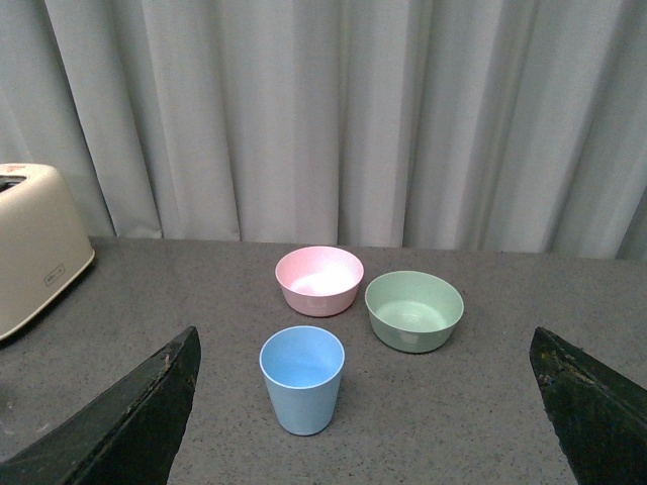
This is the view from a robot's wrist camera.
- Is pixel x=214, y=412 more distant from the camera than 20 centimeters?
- Yes
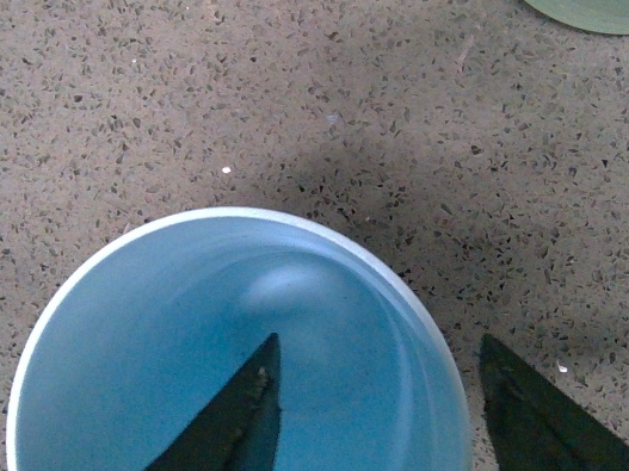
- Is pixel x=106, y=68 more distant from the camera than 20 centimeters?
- No
